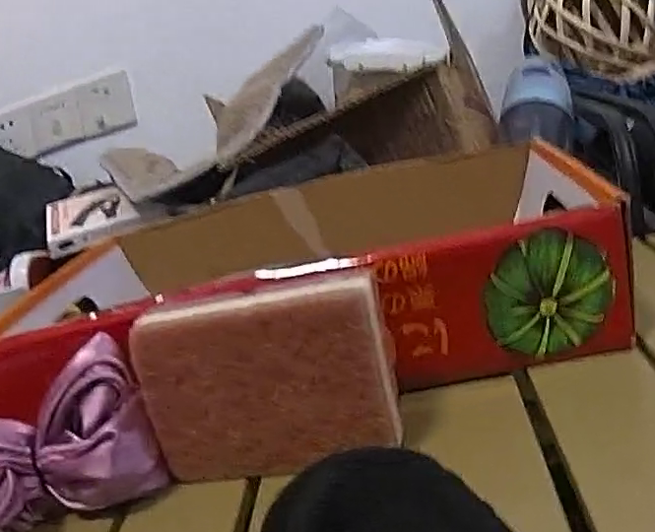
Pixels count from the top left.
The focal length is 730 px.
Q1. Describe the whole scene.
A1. A brownish-pink rectangular block with a pale edge leans against a long, open red box with a green plant picture on its side, next to a bunched piece of shiny purple fabric. Behind the box are an open cardboard carton and other clutter against a white wall. A dark rounded shape pokes into the bottom of the view.

Q2. Tell me the distance from the viewpoint to the bow at (x=34, y=483). Measure in m. Roughly is fine.
A2. 0.29 m

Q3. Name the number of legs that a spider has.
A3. A spider has eight legs.

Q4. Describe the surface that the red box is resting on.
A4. Tan panels with dark gaps between them

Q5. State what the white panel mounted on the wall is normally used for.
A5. It is normally used for plugging in electrical devices to give them power.

